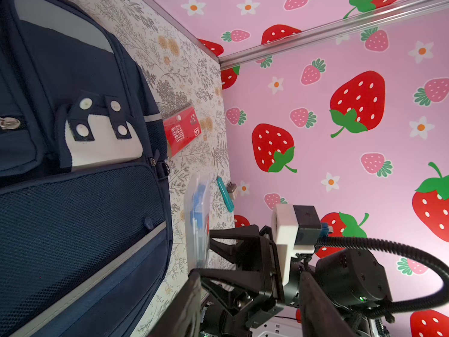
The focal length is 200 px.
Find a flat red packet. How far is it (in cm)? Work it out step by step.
Position in the image: (182, 130)
Opposite edges: (176, 114), (187, 144)
Size in the image = sqrt((187 - 176)**2 + (144 - 114)**2) = 32 px
Physical size ~ 7.8 cm
Distance = focal length * physical size / size in the image = 200 * 7.8 / 32 = 48.8 cm
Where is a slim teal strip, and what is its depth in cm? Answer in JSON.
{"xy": [224, 195], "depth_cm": 70.9}
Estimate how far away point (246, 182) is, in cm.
82.2
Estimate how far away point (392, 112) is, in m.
0.634
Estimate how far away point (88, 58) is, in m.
0.267
